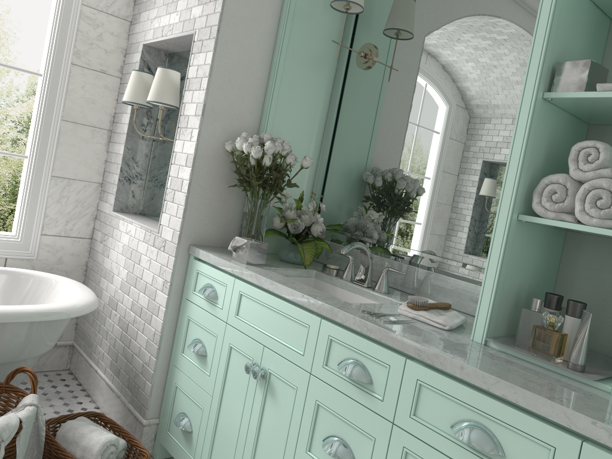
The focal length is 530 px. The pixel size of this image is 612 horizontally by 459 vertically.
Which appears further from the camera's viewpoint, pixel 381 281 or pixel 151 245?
pixel 151 245

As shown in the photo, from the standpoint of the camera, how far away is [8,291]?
3.04 m

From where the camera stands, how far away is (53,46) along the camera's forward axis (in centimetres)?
330

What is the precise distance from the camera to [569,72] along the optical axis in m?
1.72

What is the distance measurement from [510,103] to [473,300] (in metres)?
0.87

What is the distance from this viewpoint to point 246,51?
9.20 ft

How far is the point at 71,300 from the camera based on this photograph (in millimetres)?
2682

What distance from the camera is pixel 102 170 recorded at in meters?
3.61

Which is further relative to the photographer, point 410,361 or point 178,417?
point 178,417

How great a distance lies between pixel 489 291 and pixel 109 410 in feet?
7.79

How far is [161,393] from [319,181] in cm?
145

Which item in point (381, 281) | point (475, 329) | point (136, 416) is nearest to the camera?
point (475, 329)

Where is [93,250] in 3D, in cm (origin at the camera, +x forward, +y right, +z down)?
(359, -144, 29)

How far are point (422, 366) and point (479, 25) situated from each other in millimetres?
1633

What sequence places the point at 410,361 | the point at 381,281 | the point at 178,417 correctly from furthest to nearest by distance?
the point at 178,417 > the point at 381,281 > the point at 410,361

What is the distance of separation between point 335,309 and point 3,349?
1619 mm

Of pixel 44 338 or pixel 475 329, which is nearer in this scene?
pixel 475 329

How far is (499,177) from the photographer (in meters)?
2.28

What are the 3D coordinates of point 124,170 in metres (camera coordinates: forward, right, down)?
(3.42, -1.17, -0.24)

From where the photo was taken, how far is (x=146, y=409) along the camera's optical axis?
9.01 feet

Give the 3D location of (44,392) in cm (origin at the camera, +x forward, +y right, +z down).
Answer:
(327, -161, 115)

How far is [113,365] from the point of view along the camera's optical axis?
122 inches

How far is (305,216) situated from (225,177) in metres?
0.48
